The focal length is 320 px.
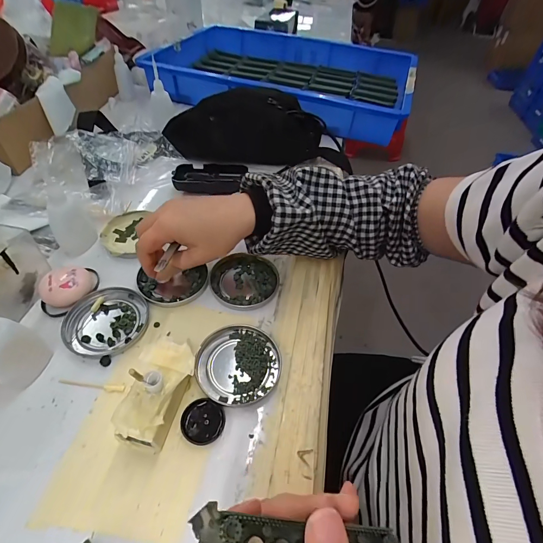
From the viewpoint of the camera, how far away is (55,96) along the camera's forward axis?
0.52m

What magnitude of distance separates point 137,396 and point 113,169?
357 millimetres

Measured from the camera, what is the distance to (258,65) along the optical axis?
85.0cm

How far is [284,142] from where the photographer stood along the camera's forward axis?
535 millimetres

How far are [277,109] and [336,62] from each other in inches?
17.32

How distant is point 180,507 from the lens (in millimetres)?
232

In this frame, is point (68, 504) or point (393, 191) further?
point (393, 191)

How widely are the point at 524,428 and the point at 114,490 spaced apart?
10.80 inches

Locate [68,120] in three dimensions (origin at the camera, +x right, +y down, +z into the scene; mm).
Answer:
(-343, -254, 535)

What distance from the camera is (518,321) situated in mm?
194

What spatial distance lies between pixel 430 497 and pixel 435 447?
0.03 metres

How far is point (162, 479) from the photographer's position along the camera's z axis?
244 millimetres

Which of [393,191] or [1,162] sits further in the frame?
[1,162]

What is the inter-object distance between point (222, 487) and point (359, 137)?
60.6 centimetres

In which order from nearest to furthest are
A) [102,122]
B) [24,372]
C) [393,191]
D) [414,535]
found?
1. [414,535]
2. [24,372]
3. [393,191]
4. [102,122]

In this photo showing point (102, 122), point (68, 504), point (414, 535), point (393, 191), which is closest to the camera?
point (414, 535)

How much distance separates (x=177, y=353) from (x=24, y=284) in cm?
18.5

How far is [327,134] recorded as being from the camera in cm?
56.1

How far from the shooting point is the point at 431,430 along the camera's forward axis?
0.703 feet

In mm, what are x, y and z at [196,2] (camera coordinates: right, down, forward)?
(-211, -760, 896)

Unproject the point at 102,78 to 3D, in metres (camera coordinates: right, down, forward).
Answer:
(-0.332, -0.380, 0.625)

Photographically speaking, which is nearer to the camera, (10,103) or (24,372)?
(24,372)

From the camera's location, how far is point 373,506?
0.29 meters
